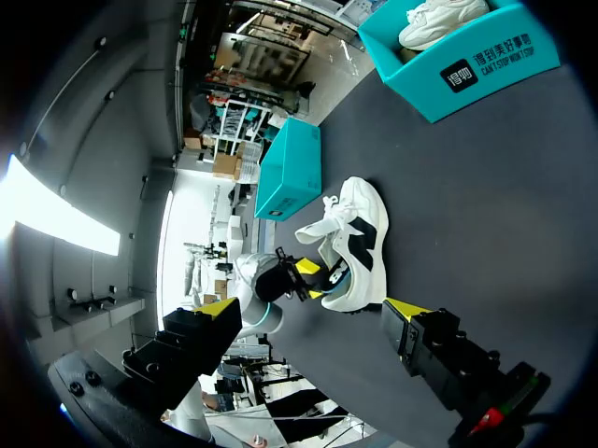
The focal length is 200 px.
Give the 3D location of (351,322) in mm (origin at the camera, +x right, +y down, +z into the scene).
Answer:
(96, 224, 432)

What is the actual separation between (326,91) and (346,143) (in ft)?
8.984

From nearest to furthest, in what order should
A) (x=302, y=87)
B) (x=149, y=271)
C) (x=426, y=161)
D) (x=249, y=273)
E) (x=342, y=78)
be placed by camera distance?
(x=426, y=161) → (x=249, y=273) → (x=342, y=78) → (x=302, y=87) → (x=149, y=271)

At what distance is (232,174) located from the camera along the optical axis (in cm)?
269.0

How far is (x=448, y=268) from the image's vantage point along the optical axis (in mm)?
251

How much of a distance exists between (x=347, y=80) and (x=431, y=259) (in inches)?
104.86

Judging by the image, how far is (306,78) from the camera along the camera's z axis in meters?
3.439

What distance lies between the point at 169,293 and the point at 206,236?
175.2 cm

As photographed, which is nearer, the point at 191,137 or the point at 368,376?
the point at 368,376

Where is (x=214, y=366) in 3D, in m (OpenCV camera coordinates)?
(-0.047, 0.065, 0.069)

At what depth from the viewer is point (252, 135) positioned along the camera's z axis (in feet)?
12.121

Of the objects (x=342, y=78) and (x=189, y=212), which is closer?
(x=342, y=78)

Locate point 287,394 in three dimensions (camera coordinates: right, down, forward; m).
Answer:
(-0.420, 2.806, 2.462)

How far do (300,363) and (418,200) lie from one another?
2.258 feet

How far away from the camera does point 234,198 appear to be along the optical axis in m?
4.303

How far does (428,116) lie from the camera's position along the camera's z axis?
26.8 centimetres

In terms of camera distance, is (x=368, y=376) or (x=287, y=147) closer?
(x=368, y=376)

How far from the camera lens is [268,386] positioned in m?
3.246

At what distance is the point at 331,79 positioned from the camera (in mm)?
2412

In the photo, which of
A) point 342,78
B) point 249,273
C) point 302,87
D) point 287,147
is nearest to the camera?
point 249,273

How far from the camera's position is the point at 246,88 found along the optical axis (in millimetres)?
2481

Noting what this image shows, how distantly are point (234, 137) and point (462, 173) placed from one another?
4339 millimetres

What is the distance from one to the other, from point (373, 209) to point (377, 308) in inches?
8.11
